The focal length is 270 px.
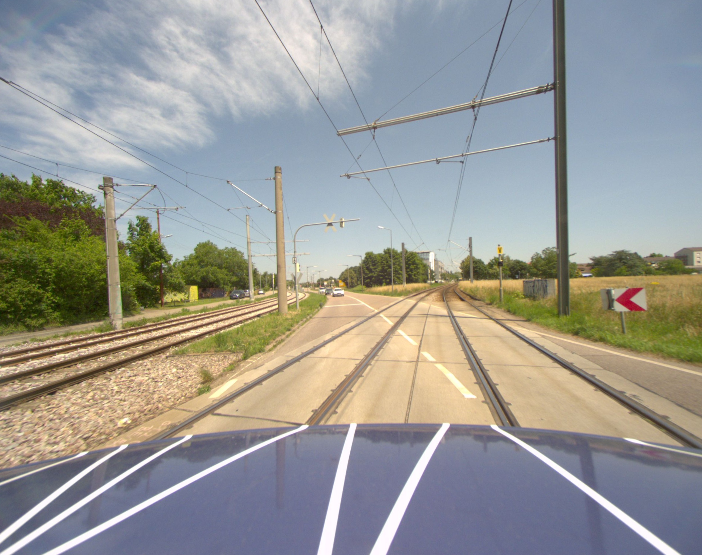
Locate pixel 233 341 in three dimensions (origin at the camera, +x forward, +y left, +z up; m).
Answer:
(7.75, 3.31, -1.83)

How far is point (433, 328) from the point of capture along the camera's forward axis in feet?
34.1

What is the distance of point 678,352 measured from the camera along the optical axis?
5531 mm

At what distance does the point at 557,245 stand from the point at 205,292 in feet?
240

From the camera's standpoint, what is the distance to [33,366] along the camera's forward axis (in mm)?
7451

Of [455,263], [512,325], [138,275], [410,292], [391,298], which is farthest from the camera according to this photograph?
[455,263]

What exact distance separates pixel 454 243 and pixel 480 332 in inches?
1209

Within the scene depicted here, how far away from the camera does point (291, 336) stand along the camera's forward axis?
8.98 meters

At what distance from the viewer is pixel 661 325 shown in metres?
6.65

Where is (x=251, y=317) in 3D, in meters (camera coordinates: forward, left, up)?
(17.62, 6.36, -2.57)

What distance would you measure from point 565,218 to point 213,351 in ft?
35.8

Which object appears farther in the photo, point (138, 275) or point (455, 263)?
point (455, 263)

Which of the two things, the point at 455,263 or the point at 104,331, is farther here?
the point at 455,263

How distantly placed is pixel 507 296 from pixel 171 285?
1229 inches

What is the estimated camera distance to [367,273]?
75.0m

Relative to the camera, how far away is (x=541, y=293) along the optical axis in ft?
46.2

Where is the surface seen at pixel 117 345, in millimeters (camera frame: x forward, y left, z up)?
(10033, 8499, -2484)

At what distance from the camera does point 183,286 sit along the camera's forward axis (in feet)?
103

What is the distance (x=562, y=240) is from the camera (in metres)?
8.47

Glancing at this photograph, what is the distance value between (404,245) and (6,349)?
121ft

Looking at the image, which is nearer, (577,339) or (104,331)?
(577,339)

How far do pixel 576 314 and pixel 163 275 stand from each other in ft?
110

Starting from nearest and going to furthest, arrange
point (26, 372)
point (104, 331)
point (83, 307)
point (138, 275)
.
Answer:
1. point (26, 372)
2. point (104, 331)
3. point (83, 307)
4. point (138, 275)
